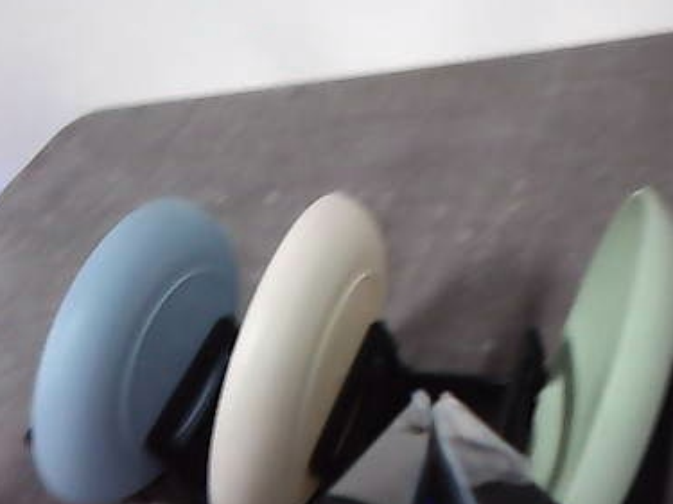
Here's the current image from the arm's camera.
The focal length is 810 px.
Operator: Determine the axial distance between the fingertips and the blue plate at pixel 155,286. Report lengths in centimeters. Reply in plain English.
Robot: Moving straight along its axis, the tool tip reaches the level of the blue plate at pixel 155,286 after 31.5 centimeters.
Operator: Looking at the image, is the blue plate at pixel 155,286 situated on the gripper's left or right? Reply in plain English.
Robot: Aligning the TCP with the blue plate at pixel 155,286 requires a shift to the left.
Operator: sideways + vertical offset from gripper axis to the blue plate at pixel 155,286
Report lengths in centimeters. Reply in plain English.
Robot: In the gripper's frame, pointing the fingers straight at the blue plate at pixel 155,286 calls for a shift of 15.9 centimeters to the left and 10.7 centimeters down.
